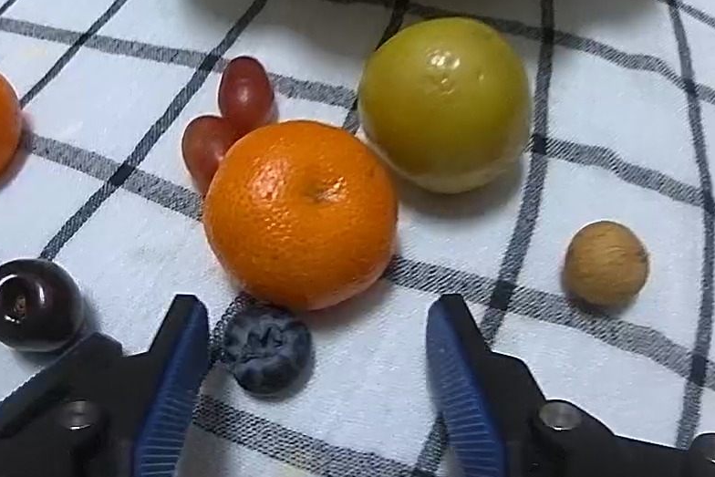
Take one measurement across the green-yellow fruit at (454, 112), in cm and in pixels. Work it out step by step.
Real size ≈ 4.5 cm
Endpoints: (394, 35), (501, 173)
Size in the image = √((501 - 394)² + (173 - 35)²) = 175 px
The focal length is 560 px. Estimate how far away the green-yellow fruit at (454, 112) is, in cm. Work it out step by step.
Distance = focal length · real size / size in the image = 560 · 4.5 / 175 = 14.4 cm
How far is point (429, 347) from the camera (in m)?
0.125
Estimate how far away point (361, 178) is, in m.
0.126
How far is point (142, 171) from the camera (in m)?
0.172
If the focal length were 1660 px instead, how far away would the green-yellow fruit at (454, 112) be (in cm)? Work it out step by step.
Distance = focal length · real size / size in the image = 1660 · 4.5 / 175 = 42.7 cm
